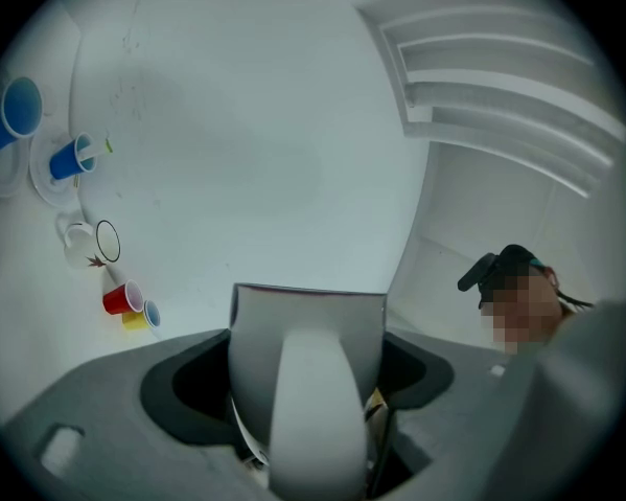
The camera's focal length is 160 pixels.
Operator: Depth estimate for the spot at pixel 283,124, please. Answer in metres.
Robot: 0.35 m
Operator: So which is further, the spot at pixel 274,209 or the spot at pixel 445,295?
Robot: The spot at pixel 445,295
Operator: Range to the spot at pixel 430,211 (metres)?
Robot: 1.78 m
